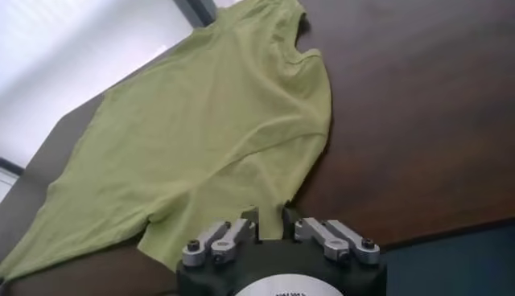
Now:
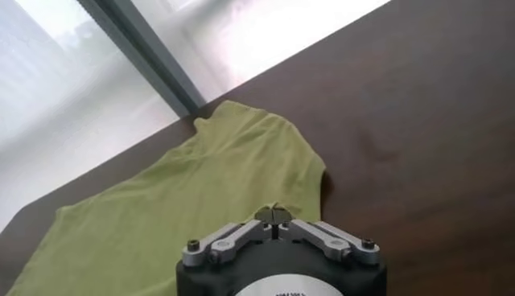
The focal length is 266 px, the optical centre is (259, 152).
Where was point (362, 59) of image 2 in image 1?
out of view
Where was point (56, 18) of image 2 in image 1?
out of view
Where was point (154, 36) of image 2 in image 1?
out of view
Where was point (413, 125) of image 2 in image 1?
out of view
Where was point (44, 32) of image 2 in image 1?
out of view
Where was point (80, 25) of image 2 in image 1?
out of view
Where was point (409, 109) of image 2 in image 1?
out of view
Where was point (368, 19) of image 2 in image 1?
out of view
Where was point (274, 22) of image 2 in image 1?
out of view
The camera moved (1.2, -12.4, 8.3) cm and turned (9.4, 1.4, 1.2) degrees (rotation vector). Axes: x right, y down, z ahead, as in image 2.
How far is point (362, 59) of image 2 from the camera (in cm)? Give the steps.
Match in image 1: out of view, so can't triangulate
Depth by eye: about 40.0 cm
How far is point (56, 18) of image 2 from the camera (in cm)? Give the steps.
Match in image 1: out of view, so can't triangulate
Depth by eye: about 62.1 cm
